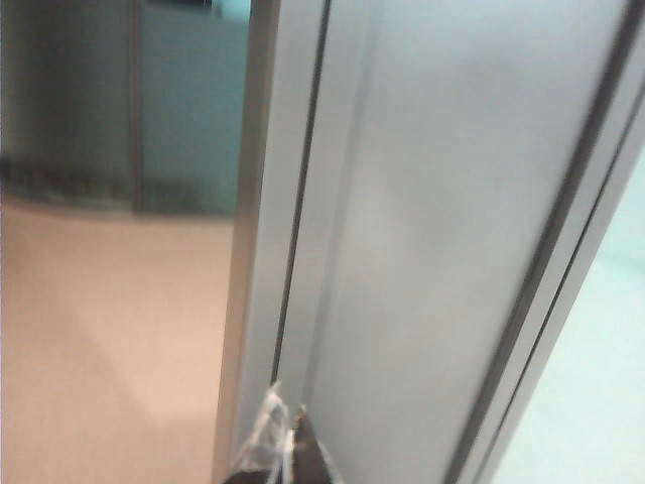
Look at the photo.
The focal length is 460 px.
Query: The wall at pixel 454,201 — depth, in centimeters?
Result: Roughly 35.1cm from the viewpoint.
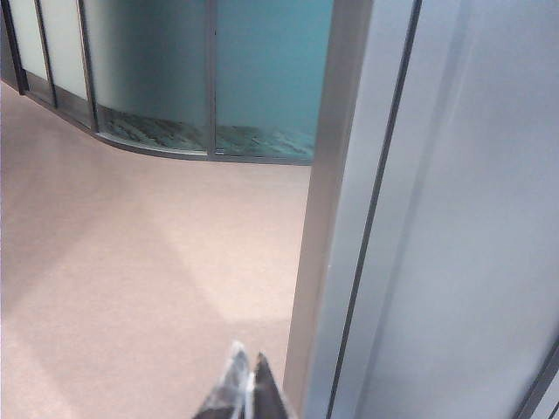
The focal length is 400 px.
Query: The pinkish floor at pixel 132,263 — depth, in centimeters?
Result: Roughly 134.1cm from the viewpoint.
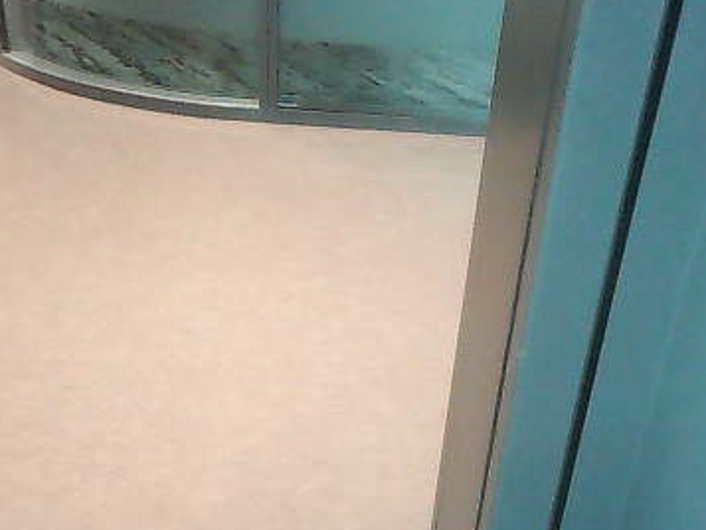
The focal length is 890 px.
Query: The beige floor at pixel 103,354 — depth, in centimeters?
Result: Roughly 138.2cm from the viewpoint.
